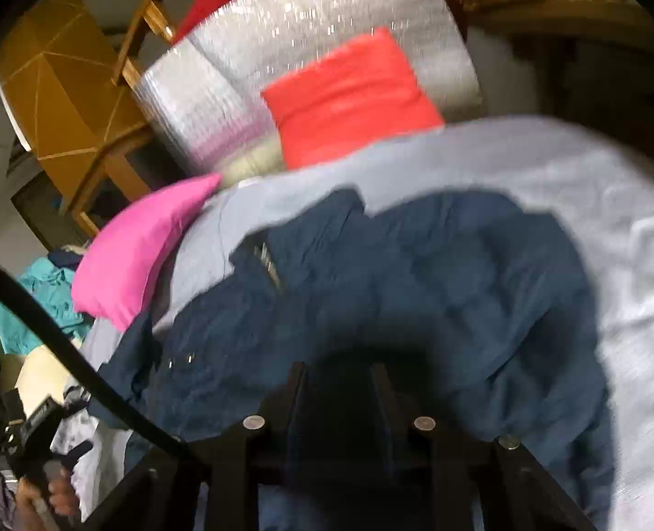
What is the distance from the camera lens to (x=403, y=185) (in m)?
0.364

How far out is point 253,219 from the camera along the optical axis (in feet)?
1.666

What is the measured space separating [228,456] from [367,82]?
72.6 cm

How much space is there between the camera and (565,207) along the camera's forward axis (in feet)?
0.651

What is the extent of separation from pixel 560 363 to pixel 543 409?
23 millimetres

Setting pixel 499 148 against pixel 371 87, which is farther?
pixel 371 87

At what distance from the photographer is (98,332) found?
51.9cm

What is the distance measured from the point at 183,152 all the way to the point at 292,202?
646mm

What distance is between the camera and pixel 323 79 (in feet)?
2.028

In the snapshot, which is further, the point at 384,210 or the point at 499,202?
the point at 384,210

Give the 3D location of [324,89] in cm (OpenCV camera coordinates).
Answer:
(-1.0, -45.5, 61.9)

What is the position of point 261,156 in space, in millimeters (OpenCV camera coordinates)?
(-222, -372, 882)

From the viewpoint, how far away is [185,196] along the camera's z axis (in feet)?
1.745

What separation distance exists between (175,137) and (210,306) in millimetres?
793

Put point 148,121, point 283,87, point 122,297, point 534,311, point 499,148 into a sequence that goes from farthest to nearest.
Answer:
point 148,121
point 283,87
point 122,297
point 499,148
point 534,311

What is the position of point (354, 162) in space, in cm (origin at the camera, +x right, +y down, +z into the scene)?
(5.1, -19.7, 50.8)

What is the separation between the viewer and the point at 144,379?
0.293 meters

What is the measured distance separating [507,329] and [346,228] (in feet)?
0.647

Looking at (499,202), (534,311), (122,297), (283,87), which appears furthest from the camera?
(283,87)

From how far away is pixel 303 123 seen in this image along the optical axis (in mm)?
647

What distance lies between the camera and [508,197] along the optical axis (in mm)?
195

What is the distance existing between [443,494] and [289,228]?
0.283 m

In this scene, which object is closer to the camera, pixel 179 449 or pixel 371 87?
pixel 179 449
